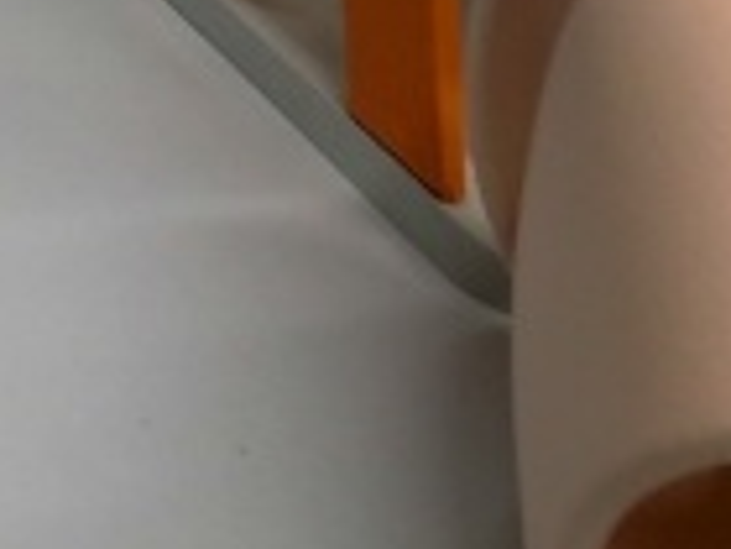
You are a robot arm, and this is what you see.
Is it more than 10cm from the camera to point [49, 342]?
yes

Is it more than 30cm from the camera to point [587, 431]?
no

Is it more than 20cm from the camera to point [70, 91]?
yes

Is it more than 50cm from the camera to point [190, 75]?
no

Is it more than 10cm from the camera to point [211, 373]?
yes

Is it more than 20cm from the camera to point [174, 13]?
yes

